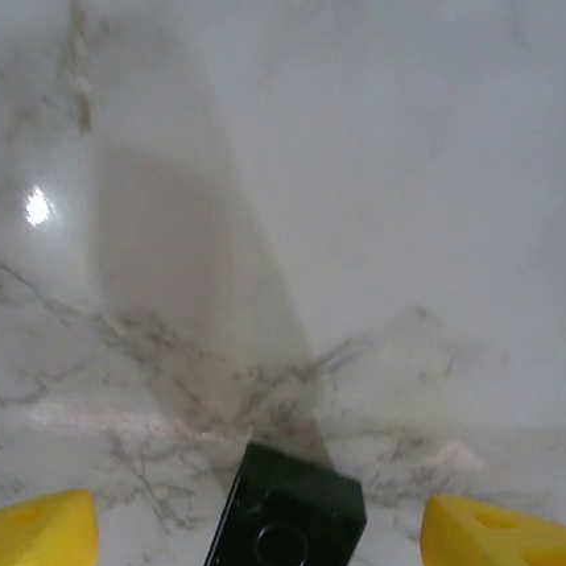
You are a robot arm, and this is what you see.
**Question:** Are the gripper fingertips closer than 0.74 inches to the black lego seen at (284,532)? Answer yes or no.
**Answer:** no

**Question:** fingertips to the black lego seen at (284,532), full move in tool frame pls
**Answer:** 0.2 inches right, 0.9 inches down, 0.8 inches forward

